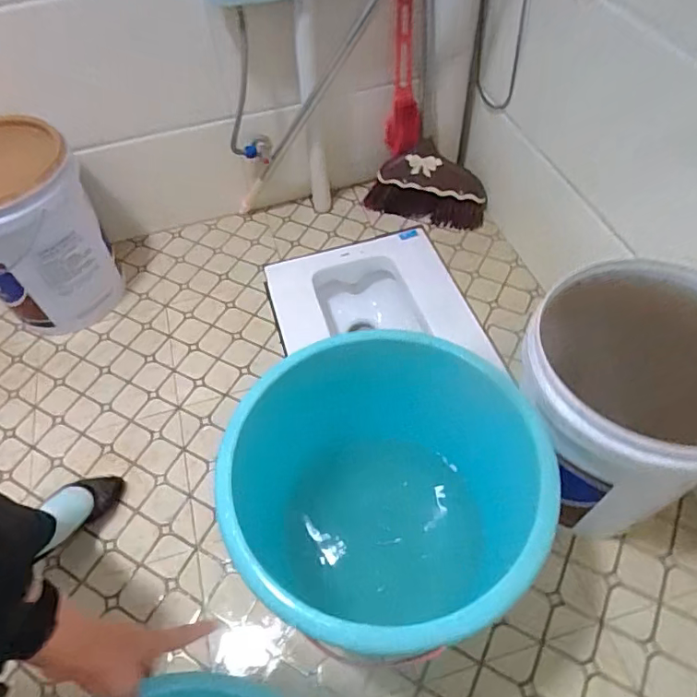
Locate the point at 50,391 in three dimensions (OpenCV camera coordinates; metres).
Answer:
(-0.674, 0.097, 1.161)

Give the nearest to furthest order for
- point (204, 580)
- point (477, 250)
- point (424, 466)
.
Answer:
point (424, 466), point (204, 580), point (477, 250)

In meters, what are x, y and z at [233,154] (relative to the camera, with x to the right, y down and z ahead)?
(-0.329, -0.550, 1.493)

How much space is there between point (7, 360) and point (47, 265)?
308 millimetres

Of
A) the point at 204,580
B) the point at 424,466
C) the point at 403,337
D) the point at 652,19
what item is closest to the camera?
the point at 403,337

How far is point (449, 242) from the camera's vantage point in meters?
1.413

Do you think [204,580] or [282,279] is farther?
[282,279]

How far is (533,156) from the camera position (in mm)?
1280

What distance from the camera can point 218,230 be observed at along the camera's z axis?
4.808ft

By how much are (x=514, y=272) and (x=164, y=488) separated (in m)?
0.952

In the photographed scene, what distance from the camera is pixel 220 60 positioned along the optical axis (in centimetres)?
119.0

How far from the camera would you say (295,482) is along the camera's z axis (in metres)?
0.795

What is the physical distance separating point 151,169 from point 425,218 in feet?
2.648

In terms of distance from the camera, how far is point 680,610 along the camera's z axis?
2.745ft

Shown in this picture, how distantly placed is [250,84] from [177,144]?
0.312 m

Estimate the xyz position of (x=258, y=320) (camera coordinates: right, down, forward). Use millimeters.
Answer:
(-221, -68, 1271)

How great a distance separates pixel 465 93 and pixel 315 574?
144.7 cm

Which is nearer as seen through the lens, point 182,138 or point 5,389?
point 5,389

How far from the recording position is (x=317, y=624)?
0.521 meters

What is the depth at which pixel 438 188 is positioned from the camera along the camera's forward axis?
1.396 metres

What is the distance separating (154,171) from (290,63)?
0.593m

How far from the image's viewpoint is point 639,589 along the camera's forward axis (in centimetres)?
86.2

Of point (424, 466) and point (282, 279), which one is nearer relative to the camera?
point (424, 466)
